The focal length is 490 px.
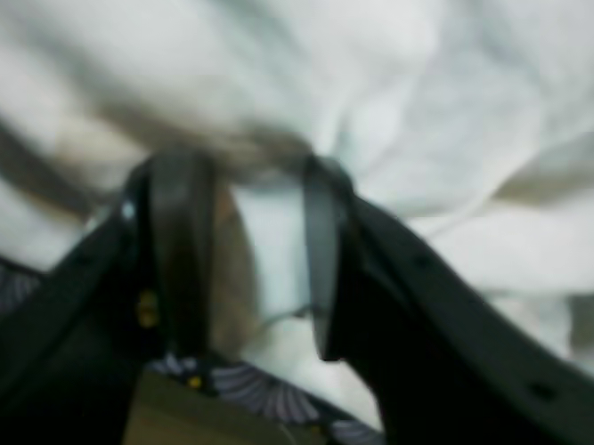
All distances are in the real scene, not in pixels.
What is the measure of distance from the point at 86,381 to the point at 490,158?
0.294 ft

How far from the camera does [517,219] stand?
0.367 feet

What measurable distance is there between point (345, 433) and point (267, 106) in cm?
9.4

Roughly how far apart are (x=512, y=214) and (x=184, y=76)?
0.078m

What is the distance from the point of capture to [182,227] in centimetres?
8.3

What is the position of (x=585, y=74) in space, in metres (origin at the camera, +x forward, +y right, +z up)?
(0.110, 0.062, 0.032)

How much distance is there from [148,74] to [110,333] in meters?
0.056

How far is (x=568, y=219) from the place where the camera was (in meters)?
0.113

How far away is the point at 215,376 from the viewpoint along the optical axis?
13.4cm

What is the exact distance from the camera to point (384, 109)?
0.107 metres

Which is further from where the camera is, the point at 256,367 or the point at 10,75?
the point at 256,367

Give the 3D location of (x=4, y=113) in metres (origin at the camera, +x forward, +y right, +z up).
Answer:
(0.100, -0.063, 0.023)

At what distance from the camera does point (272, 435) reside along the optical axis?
3.243ft

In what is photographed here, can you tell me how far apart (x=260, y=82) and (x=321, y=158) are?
2.2 centimetres

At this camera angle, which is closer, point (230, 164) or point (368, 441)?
point (230, 164)

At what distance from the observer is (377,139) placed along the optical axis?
105mm

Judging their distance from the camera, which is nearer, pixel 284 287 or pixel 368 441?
pixel 284 287

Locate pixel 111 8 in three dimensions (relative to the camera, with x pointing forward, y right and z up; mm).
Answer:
(100, -39, 45)

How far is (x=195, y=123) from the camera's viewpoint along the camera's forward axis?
0.334 feet

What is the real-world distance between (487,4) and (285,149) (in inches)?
2.17

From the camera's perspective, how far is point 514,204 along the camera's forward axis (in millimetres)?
113
